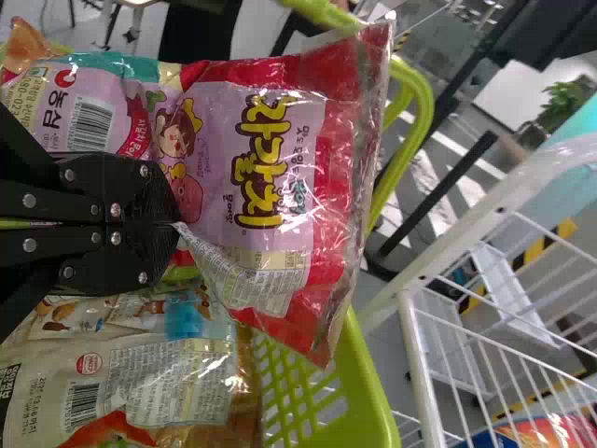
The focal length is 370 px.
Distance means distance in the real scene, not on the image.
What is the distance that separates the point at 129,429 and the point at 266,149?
22.2 centimetres

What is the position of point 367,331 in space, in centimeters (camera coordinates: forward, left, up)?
(31.5, -5.6, -9.5)

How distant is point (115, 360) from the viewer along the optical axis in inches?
9.86

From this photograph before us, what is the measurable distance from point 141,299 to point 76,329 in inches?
1.81

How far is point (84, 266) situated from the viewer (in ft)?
0.39

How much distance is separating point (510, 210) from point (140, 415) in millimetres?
280

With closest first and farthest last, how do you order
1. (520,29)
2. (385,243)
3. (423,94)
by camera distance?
(423,94)
(520,29)
(385,243)

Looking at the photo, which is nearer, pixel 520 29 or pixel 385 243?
pixel 520 29

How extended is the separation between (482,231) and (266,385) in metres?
0.20

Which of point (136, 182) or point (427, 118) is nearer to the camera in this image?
point (136, 182)

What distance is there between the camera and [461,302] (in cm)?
205.9

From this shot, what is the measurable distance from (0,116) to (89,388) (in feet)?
0.69

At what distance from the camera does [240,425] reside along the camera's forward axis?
27.0cm

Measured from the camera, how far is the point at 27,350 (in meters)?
0.24

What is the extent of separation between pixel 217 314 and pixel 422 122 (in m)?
0.21

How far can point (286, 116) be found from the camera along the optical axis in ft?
0.50

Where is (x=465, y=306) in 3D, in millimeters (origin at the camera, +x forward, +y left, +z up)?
(2016, -894, -468)

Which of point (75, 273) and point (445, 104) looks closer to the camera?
point (75, 273)

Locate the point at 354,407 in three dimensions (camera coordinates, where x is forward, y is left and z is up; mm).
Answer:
(211, -30, -108)

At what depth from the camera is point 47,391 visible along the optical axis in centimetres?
23.2

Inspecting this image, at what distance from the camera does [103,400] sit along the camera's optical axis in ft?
0.78

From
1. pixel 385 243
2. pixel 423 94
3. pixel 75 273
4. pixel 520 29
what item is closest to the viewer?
pixel 75 273

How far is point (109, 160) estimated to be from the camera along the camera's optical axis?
0.13 metres
